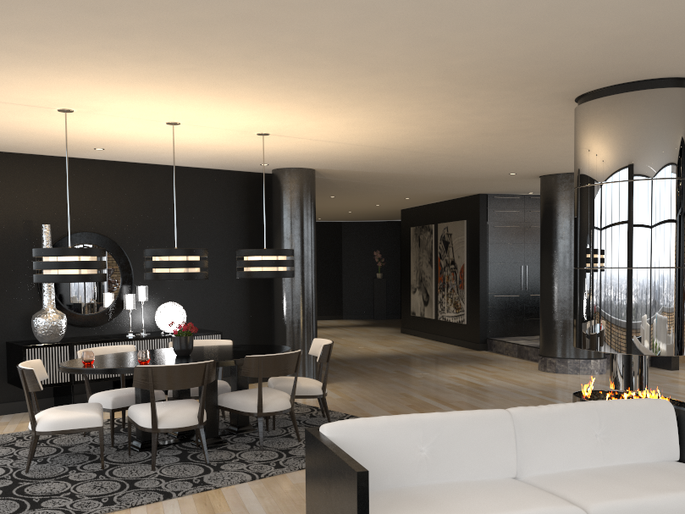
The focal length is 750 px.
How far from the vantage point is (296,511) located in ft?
14.9

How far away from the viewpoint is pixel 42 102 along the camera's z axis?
555 cm

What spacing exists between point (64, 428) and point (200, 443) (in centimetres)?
117

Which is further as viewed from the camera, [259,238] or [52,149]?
[259,238]

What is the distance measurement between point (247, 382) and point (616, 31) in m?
4.23

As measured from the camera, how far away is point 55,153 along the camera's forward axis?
7.98m

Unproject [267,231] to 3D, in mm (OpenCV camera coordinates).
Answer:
(-976, -327, 9829)

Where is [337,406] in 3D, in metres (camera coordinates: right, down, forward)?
(-0.05, 1.62, 7.97)

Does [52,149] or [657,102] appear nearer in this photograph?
[657,102]

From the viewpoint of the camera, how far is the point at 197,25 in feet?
12.6

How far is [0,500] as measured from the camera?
188 inches

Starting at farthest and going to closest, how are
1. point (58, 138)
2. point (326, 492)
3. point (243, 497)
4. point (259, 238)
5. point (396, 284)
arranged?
point (396, 284) → point (259, 238) → point (58, 138) → point (243, 497) → point (326, 492)

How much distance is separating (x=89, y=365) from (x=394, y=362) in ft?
21.2

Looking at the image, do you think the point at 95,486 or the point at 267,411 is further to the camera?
the point at 267,411

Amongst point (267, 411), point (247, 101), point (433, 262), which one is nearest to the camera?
point (247, 101)

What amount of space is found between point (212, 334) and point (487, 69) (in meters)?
4.97

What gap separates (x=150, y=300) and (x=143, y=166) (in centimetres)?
156

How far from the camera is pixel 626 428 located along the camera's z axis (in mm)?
3804

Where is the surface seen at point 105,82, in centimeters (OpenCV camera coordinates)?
(-155, -114, 497)

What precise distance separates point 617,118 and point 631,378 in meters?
1.81

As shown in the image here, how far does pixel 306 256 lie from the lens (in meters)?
9.36

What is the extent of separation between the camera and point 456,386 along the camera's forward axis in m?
9.23

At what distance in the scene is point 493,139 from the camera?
739 cm
